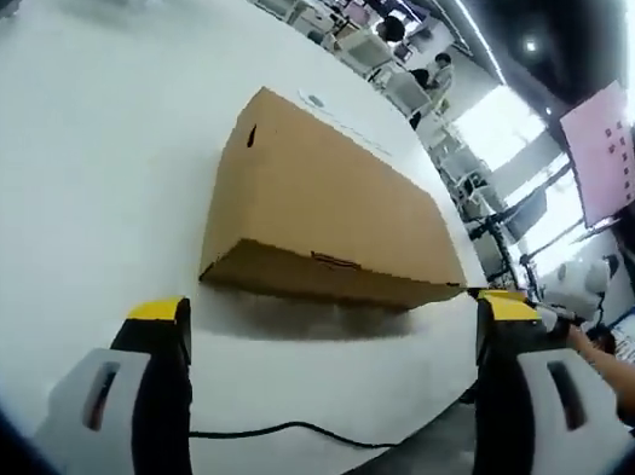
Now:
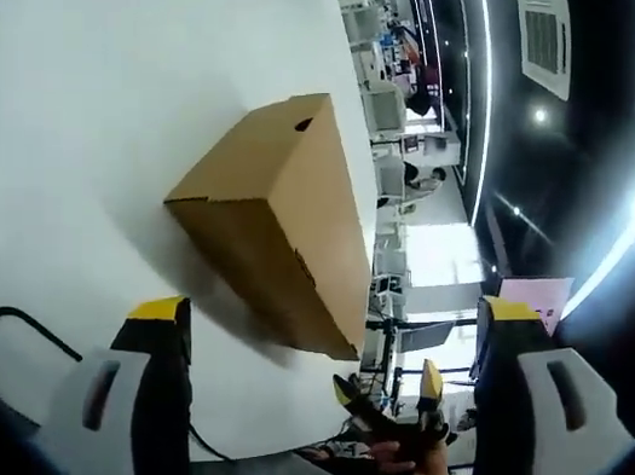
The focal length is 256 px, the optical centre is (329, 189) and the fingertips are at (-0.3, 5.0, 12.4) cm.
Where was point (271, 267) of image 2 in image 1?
[316, 276]
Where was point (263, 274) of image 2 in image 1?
[317, 284]
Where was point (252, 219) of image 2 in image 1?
[254, 256]
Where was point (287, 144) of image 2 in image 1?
[245, 167]
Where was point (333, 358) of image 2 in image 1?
[443, 300]
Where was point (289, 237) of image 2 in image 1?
[297, 249]
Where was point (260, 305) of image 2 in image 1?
[347, 301]
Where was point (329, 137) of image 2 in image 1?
[294, 119]
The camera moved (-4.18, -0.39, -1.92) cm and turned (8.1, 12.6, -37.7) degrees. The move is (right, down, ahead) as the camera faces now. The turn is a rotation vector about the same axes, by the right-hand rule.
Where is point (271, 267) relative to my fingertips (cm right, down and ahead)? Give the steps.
Same point in image 1: (316, 276)
Lens distortion: small
Corrected for the turn = (316, 276) rotated by (-8.1, -12.6, 37.7) degrees = (189, 274)
Parallax in x = 189 − 271 = -82 px
Pixels from centre = 189 − 329 = -140 px
Depth = (focal length × move right − pixels from centre × move ahead) ÷ parallax = (256 × (-4.18) − (-140) × (-1.92)) ÷ (-82) = (-1070.08 − 268.8) ÷ (-82) = -1338.88 ÷ (-82) = 16.3 cm
Right of the camera ≈ -3.9 cm
Down from the camera ≈ 5.2 cm
From the fingertips = (right, down, depth) − fingertips = (-3.9, 5.2, 16.3) − (-0.3, 5.0, 12.4) = (-3.6, 0.2, 3.9) cm
Between the fingers? no
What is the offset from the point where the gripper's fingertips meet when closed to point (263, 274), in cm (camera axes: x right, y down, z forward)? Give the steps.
Same point in image 1: (317, 284)
Lens distortion: small
Corrected for the turn = (317, 284) rotated by (-8.1, -12.6, 37.7) degrees = (184, 282)
Parallax in x = 184 − 263 = -79 px
Pixels from centre = 184 − 329 = -145 px
Depth = (focal length × move right − pixels from centre × move ahead) ÷ parallax = (256 × (-4.18) − (-145) × (-1.92)) ÷ (-79) = (-1070.08 − 278.4) ÷ (-79) = -1348.48 ÷ (-79) = 17.1 cm
Right of the camera ≈ -4.7 cm
Down from the camera ≈ 6.1 cm
From the fingertips = (right, down, depth) − fingertips = (-4.7, 6.1, 17.1) − (-0.3, 5.0, 12.4) = (-4.4, 1.1, 4.7) cm
Between the fingers? no
